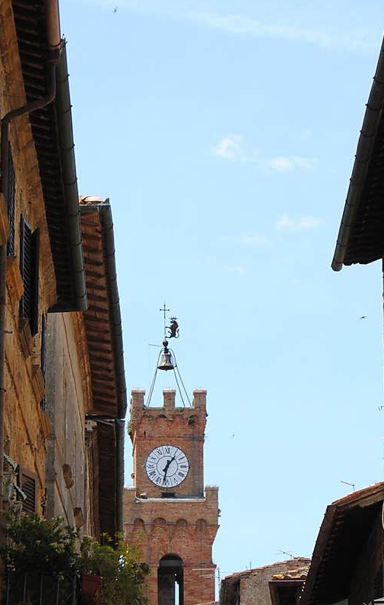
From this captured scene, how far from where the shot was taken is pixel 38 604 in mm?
14964

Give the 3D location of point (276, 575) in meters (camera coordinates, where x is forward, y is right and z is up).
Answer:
(33.66, 1.71, -5.53)

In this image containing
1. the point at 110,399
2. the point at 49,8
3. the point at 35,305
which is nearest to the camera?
the point at 49,8

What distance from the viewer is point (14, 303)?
54.9 ft

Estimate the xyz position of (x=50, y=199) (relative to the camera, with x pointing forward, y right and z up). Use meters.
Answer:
(19.86, -1.67, 1.21)

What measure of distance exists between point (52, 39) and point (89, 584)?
515 centimetres

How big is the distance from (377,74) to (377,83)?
169 millimetres

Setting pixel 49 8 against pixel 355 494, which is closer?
pixel 49 8

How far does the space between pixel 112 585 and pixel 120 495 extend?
18.2 meters

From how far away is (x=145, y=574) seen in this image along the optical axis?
60.0 feet

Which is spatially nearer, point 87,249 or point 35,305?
point 35,305

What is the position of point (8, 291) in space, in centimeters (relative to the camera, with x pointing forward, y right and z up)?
(1627, -177, 11)

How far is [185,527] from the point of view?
261ft

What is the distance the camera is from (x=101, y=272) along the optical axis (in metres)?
25.3

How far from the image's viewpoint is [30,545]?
14.9 m

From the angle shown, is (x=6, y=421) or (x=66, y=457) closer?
(x=6, y=421)

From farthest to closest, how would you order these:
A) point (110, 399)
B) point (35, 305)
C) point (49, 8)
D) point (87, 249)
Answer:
point (110, 399) > point (87, 249) > point (35, 305) > point (49, 8)

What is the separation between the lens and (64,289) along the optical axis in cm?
2185

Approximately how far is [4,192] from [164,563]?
6336 centimetres

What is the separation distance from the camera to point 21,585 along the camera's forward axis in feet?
49.1

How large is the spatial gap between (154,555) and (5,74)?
63.1 m

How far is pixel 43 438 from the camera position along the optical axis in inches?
808

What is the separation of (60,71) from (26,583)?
16.6 feet
